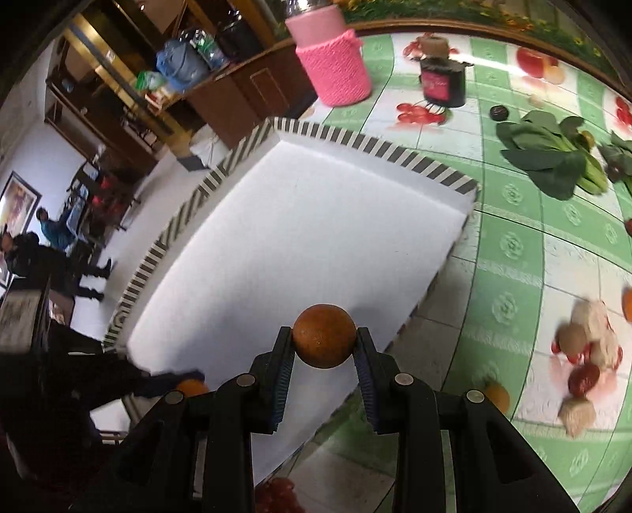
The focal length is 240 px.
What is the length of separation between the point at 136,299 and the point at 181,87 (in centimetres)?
144.7

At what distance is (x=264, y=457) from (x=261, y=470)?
15 mm

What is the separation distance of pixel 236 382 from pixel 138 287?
0.212 meters

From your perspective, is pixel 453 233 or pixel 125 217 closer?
pixel 453 233

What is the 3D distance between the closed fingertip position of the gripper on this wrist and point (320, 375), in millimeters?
40

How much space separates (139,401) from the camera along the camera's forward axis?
0.167m

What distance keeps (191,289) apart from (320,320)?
6.47 inches

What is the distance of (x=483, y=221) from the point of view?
0.156 meters

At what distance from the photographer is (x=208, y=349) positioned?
0.606 ft

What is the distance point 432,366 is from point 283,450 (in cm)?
11.8

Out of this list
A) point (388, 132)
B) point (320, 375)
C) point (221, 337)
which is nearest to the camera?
point (320, 375)

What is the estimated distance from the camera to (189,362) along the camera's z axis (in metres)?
0.185

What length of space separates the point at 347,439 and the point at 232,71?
136.8cm

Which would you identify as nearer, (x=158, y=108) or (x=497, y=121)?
(x=497, y=121)

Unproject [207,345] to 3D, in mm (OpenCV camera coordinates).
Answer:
(-98, 63, 186)

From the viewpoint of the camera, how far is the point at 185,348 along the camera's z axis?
0.631 ft

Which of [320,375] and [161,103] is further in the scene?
[161,103]

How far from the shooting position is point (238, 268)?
0.204 m

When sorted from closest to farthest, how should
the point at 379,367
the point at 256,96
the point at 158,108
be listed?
the point at 379,367 < the point at 256,96 < the point at 158,108

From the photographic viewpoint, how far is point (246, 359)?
0.171 m

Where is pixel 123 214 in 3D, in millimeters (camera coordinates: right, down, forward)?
(-2656, -772, 2372)

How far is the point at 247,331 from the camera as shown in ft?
0.591

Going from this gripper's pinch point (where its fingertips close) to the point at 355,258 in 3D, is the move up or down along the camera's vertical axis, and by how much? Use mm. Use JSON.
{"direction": "up", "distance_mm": 46}

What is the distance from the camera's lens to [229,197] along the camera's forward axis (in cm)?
24.2

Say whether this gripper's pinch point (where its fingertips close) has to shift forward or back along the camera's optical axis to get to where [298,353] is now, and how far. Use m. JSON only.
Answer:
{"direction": "back", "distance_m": 0.020}

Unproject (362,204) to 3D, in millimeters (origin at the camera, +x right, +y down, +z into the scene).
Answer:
(32, -55, 191)

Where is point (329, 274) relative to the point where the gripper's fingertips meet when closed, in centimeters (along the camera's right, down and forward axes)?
(0.4, -3.4, 4.8)
